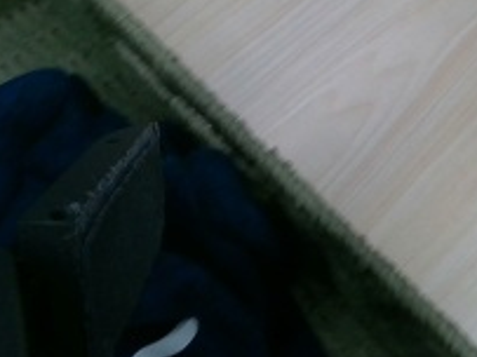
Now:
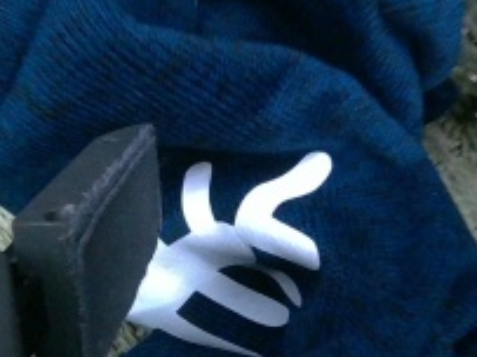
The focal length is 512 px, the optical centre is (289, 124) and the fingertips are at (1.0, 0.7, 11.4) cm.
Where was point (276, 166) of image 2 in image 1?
[157, 333]
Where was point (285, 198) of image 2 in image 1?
out of view
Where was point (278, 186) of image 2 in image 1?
[157, 346]
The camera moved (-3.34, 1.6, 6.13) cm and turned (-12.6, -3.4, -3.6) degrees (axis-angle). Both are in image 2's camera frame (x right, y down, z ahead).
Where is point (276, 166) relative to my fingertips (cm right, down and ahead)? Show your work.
Match in image 1: (157, 333)
Lens distortion: small
Corrected for the turn = (157, 333) rotated by (12.6, 3.4, 3.6) degrees = (187, 202)
Parallax in x = 187 - 276 = -89 px
Pixels from centre = 187 - 289 = -102 px
Depth = (focal length * move right - pixels from centre * move ahead) / parallax = (512 * (-3.34) - (-102) * 6.13) / (-89) = (-1710.08 - (-625.26)) / (-89) = -1084.82 / (-89) = 12.2 cm
Right of the camera = (x - centre x) * depth / focal length = (276 - 289) * 12.2 / 512 = -0.3 cm
Down from the camera = (y - centre y) * depth / focal length = (166 - 124) * 12.2 / 512 = 1.0 cm
Offset = (right, down, depth) - fingertips = (-0.3, 1.0, 12.2) - (1.0, 0.7, 11.4) = (-1.3, 0.3, 0.8) cm
Is that point where the fingertips would close? maybe
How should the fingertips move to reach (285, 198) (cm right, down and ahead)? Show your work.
Match in image 1: out of view, so can't triangulate
Depth by eye: about 12.1 cm
Right of the camera = (x - centre x) * depth / focal length = (285 - 289) * 12.1 / 512 = -0.1 cm
Down from the camera = (y - centre y) * depth / focal length = (198 - 124) * 12.1 / 512 = 1.7 cm
Offset = (right, down, depth) - fingertips = (-0.1, 1.7, 12.1) - (1.0, 0.7, 11.4) = (-1.1, 1.0, 0.7) cm
Is that point where the fingertips would close? maybe
